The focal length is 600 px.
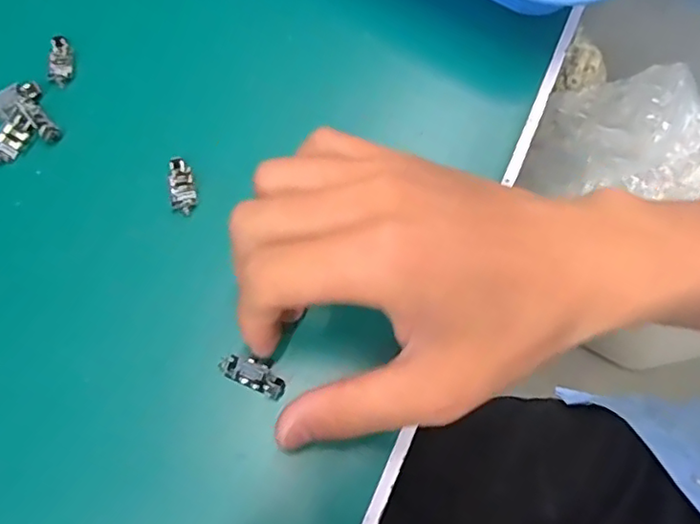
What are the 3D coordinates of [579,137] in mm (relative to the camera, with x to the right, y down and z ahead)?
(322, -175, 838)

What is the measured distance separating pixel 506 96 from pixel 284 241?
186 mm

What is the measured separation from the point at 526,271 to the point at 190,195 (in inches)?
5.72

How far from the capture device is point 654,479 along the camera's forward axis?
34.3 cm

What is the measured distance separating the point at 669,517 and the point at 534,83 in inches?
9.83

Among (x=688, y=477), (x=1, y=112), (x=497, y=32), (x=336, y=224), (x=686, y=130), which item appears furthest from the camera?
(x=686, y=130)

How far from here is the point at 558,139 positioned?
0.840 metres

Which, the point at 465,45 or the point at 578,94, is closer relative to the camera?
the point at 465,45

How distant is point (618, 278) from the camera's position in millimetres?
208

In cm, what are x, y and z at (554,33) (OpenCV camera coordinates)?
(10.3, -11.5, 30.0)

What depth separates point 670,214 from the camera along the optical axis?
0.228 m

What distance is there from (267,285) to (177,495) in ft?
0.706

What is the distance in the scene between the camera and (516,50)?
0.312 metres

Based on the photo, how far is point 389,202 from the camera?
19.4 centimetres

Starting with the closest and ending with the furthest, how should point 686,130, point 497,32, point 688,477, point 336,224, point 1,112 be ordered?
point 336,224, point 1,112, point 497,32, point 688,477, point 686,130

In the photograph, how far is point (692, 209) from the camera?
0.237 m

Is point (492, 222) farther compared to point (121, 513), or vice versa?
point (121, 513)

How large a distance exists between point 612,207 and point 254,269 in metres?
0.135

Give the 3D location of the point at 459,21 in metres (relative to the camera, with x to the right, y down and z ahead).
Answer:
(0.058, -0.127, 0.314)

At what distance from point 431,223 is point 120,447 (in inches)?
9.95

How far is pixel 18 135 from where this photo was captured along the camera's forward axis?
26.9 cm

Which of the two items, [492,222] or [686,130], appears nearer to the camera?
[492,222]

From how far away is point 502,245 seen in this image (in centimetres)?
19.5
